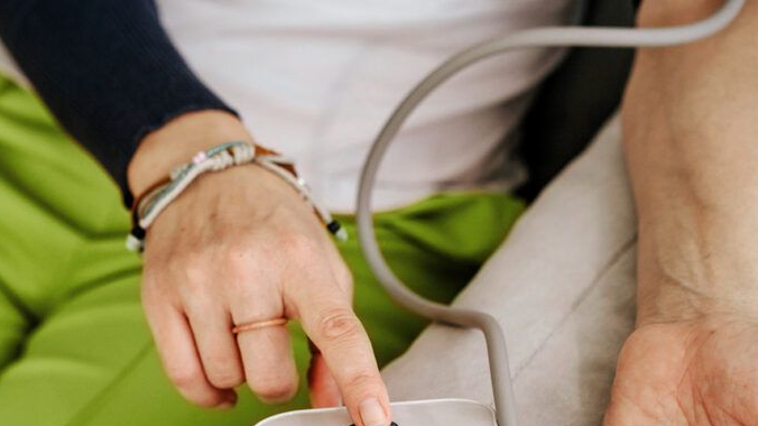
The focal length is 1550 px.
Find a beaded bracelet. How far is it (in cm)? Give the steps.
Position in the image: (216, 164)
Opposite edges: (133, 203), (298, 176)
Apparent size = √((298 - 133)² + (203 - 176)²) = 167 px
True size ≈ 7.4 cm
Depth = focal length × true size / apparent size = 1550 × 7.4 / 167 = 68.7 cm
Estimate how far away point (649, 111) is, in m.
0.737
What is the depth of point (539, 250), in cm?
71.3
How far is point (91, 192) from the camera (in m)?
0.838
